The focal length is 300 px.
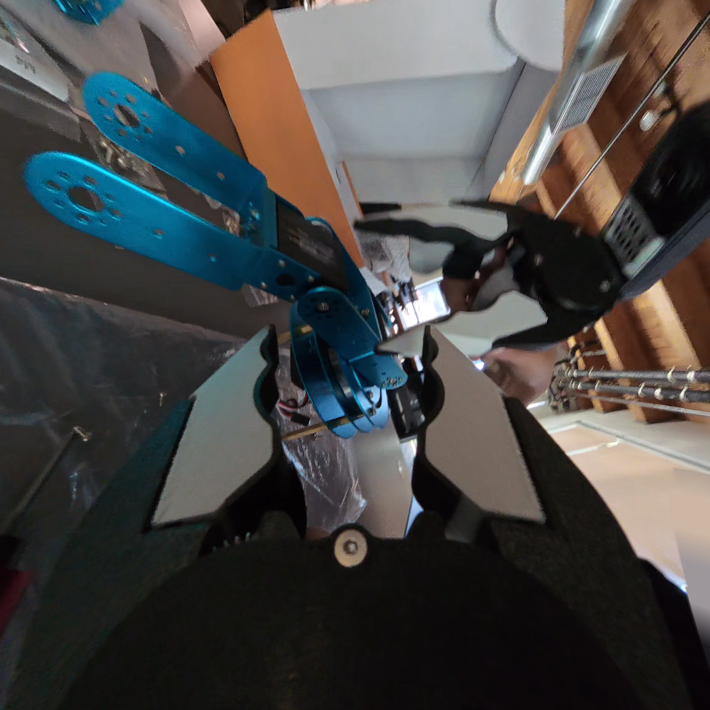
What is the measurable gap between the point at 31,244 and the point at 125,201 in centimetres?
6.4

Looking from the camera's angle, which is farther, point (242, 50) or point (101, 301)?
point (242, 50)

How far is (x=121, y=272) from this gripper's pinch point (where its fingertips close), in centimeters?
11.8

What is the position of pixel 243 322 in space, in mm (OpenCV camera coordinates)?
(-87, -25, 233)

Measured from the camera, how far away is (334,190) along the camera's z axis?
332 millimetres

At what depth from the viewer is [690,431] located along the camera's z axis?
3320 mm

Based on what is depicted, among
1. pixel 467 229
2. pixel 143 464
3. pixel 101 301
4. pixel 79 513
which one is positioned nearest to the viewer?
pixel 143 464

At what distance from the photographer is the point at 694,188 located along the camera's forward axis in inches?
5.13

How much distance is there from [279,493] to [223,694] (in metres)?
0.037

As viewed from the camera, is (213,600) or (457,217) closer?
(213,600)

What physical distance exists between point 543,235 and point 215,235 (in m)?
0.199

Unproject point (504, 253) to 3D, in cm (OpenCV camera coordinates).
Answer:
(10.7, -7.3, 21.3)

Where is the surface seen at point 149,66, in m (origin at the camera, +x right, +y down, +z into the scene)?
(-0.150, -0.211, 0.219)

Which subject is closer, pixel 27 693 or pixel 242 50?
pixel 27 693

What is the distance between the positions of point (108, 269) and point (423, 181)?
0.621 m

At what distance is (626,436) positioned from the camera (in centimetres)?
369.4

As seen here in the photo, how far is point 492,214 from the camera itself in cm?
20.0

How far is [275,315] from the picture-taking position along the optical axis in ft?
0.945

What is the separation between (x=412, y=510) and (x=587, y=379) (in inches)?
219.43

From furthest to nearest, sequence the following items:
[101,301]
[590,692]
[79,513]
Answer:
[101,301] → [79,513] → [590,692]

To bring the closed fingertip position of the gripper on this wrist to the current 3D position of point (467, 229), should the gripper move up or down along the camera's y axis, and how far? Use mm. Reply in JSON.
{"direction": "up", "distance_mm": 67}

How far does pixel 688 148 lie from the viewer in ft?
0.422

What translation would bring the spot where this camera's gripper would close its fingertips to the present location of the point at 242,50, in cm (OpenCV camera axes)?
(-12.4, -32.1, 17.5)

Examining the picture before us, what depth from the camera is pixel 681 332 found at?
286.6cm

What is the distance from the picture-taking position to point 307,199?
13.38 inches

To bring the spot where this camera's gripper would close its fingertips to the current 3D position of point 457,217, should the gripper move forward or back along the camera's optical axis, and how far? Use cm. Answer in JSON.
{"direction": "forward", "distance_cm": 4.4}

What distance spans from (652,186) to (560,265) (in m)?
0.051
